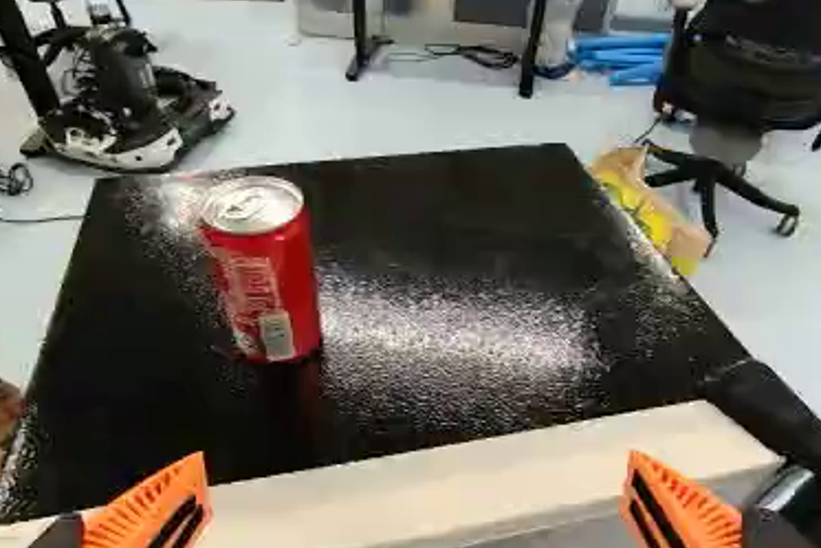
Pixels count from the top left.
* **longest extent of the red drink can (mm):** 112
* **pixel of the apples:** not in the image
